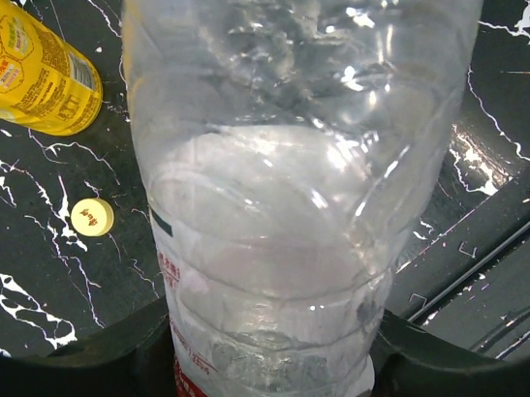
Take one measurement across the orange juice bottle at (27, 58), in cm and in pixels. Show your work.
Real span ≈ 6.4 cm
Opposite edges: (7, 120), (40, 23)
Span in pixels = sqrt((40 - 7)^2 + (120 - 23)^2) = 102 px
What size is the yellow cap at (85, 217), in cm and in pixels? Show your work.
Real span ≈ 3.2 cm
Opposite edges: (71, 217), (113, 217)
Span in pixels = 113 - 71 = 42 px
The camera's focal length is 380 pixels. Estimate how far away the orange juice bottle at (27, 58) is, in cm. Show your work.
Depth = focal length * real span / span in pixels = 380 * 6.4 / 102 = 23.8 cm
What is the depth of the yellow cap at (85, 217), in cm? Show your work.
Depth = focal length * real span / span in pixels = 380 * 3.2 / 42 = 29.0 cm
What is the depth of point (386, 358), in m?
0.075
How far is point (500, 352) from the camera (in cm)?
29.5
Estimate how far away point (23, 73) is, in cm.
21.4
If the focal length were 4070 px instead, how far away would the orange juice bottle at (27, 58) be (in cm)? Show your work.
Depth = focal length * real span / span in pixels = 4070 * 6.4 / 102 = 255.4 cm
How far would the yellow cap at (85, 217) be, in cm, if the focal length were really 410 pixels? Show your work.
Depth = focal length * real span / span in pixels = 410 * 3.2 / 42 = 31.2 cm
